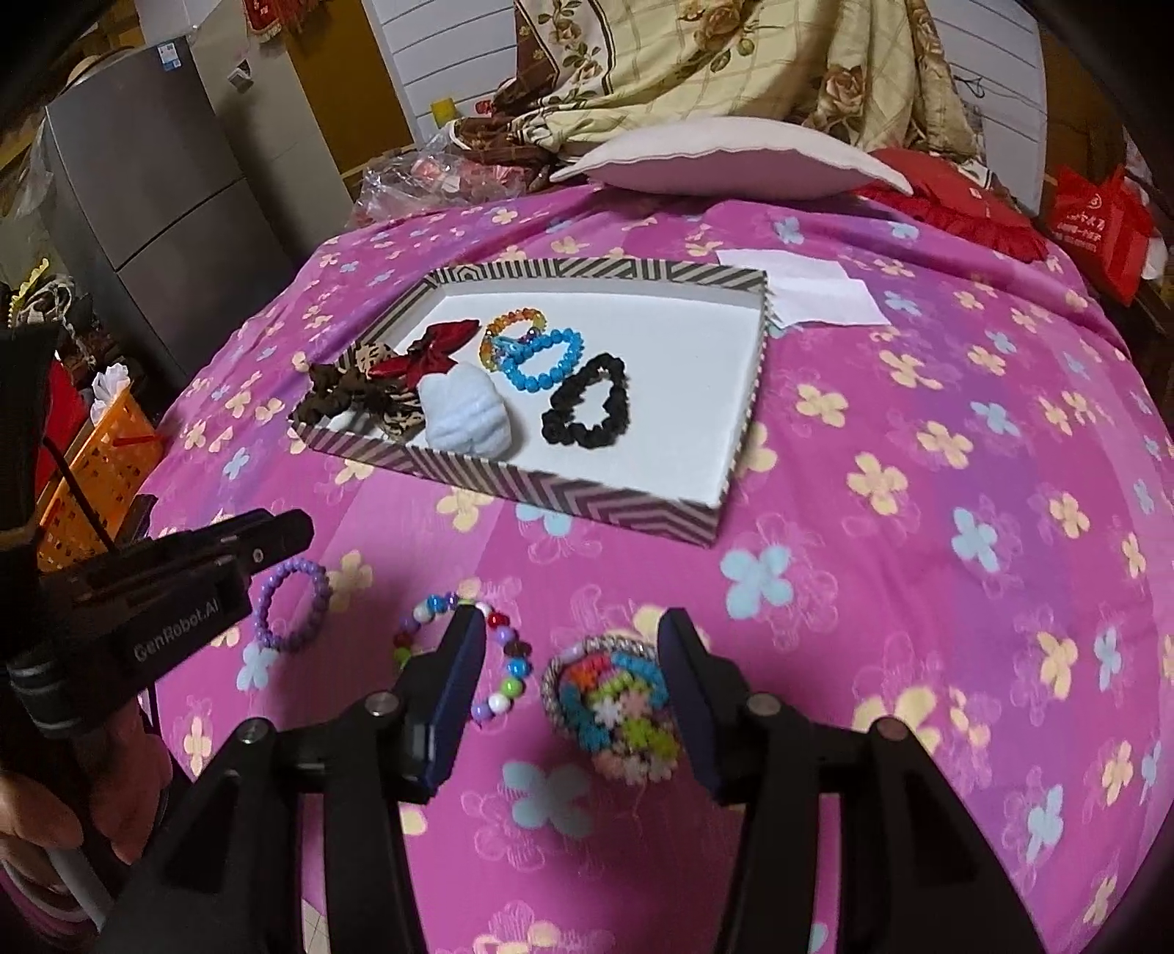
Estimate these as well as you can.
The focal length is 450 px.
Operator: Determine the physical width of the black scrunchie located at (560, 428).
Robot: about 4.9 centimetres
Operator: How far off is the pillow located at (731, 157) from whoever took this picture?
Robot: about 36.6 centimetres
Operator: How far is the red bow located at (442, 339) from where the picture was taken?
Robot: about 35.7 centimetres
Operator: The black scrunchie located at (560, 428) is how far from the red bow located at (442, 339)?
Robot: about 16.6 centimetres
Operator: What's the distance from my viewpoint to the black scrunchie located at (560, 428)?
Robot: about 26.8 centimetres
